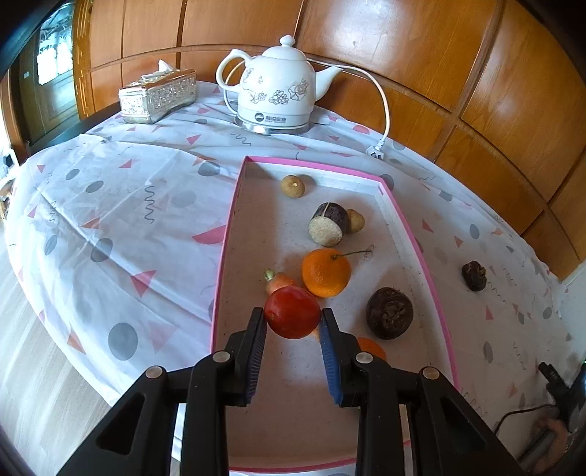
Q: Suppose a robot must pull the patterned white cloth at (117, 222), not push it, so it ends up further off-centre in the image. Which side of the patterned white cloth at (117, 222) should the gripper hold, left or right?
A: left
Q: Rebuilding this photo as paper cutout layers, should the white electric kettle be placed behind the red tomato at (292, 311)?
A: yes
